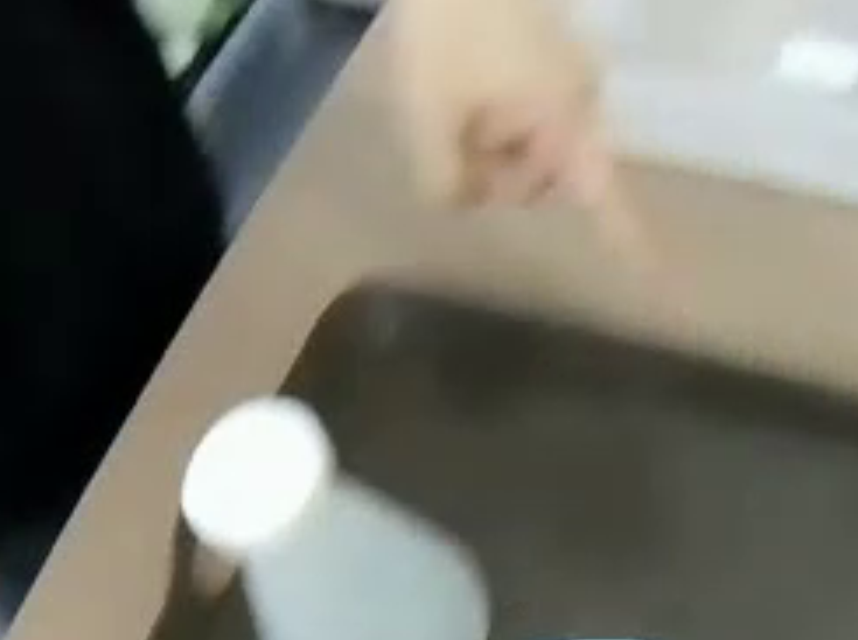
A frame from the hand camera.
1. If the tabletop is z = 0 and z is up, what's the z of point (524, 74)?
Its height is 19.0 centimetres.
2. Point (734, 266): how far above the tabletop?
It's 0.0 centimetres up.
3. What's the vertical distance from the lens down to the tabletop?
It's 54.7 centimetres up.
